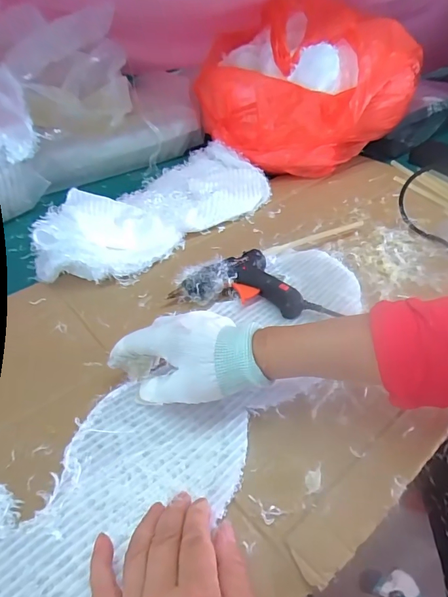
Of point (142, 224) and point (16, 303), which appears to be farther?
point (142, 224)

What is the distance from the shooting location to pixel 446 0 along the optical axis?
0.930m

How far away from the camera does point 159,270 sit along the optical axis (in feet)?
1.593

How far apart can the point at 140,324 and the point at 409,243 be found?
13.81 inches

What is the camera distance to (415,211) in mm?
563

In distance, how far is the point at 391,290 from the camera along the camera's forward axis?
453 millimetres

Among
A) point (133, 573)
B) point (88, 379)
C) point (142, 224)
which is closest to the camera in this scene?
point (133, 573)

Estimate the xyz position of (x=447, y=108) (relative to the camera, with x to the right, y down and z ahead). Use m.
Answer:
(0.425, -0.363, 0.766)

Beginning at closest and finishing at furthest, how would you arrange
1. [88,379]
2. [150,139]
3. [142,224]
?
[88,379] → [142,224] → [150,139]

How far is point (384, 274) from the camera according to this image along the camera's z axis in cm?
47.1

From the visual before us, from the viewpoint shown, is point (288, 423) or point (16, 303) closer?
point (288, 423)

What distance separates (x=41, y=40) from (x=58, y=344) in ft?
1.520

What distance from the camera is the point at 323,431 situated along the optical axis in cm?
32.9

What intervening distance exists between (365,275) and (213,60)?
2.007 ft

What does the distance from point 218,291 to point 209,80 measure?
1.256 feet

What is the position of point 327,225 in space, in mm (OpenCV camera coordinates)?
(143, -101, 553)

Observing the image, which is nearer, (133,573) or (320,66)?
(133,573)

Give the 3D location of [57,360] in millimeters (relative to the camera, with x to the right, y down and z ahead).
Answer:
(-158, 59, 380)

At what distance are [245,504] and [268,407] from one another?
0.080 metres

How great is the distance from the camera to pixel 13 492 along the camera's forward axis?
29.1 centimetres

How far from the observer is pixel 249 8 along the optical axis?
0.722 meters

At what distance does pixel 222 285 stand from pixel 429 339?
0.222m

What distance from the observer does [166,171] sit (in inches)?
25.69
